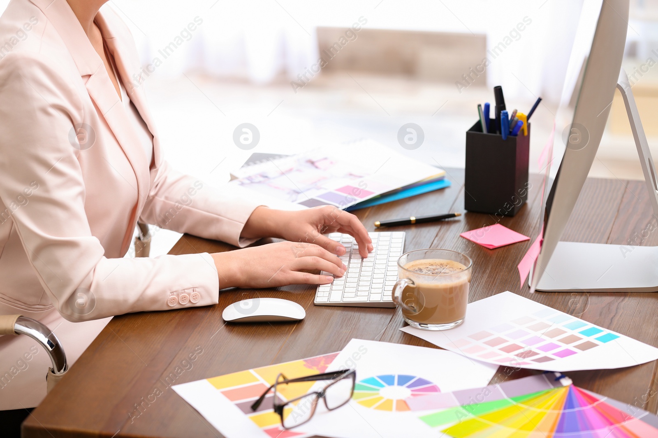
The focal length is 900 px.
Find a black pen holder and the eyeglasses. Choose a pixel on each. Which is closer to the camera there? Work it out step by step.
Black pen holder: pixel (496, 171), depth ≈ 122.9 cm
Eyeglasses: pixel (309, 400), depth ≈ 90.1 cm
Depths: 90.1 < 122.9
Closer to the camera: eyeglasses
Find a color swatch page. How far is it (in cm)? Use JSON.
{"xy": [335, 175], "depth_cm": 136.8}
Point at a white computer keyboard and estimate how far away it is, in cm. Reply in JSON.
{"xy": [364, 273], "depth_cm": 110.6}
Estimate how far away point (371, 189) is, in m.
1.309
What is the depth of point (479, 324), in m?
1.009
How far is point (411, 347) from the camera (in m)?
0.975
